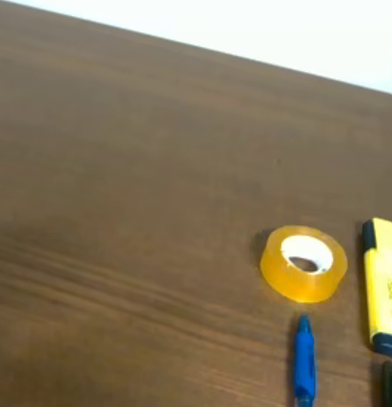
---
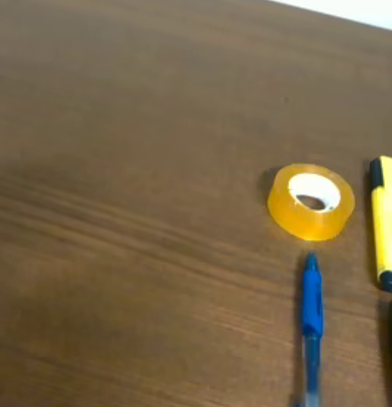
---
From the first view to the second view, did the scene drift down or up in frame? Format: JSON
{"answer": "up"}
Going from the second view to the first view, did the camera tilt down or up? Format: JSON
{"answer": "up"}
